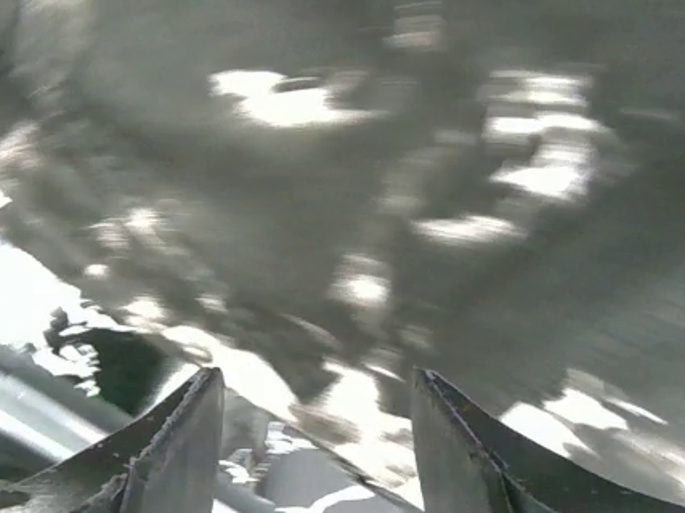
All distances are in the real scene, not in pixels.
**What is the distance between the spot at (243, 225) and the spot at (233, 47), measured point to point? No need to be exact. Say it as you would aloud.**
five centimetres

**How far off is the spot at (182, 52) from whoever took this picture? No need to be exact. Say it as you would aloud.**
sixteen centimetres

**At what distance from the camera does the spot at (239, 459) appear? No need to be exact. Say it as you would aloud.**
twenty-eight centimetres

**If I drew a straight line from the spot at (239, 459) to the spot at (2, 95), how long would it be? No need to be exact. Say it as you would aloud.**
eighteen centimetres

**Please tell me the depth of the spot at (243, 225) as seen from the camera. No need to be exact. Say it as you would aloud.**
eighteen centimetres

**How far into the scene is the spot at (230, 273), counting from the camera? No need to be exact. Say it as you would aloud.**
nineteen centimetres

